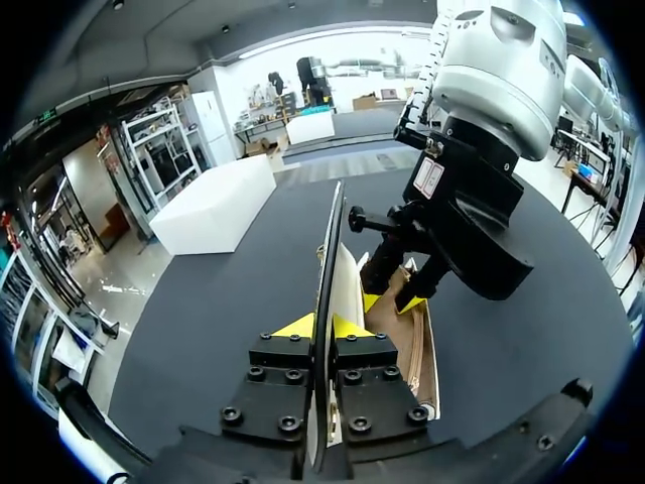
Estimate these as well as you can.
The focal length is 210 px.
In this image, the depth of the white block seen at column 217, row 202 is roughly 48cm.
The depth at point column 260, row 159 is 70cm.
From the lens, point column 233, row 79 is about 388cm away.
From where the picture was taken, point column 419, row 166 is about 15cm away.
Comparing point column 298, row 100 and point column 466, row 359, the smaller distance from the camera belongs to point column 466, row 359.
Comparing point column 304, row 309 and point column 411, row 286, the more distant object is point column 304, row 309.
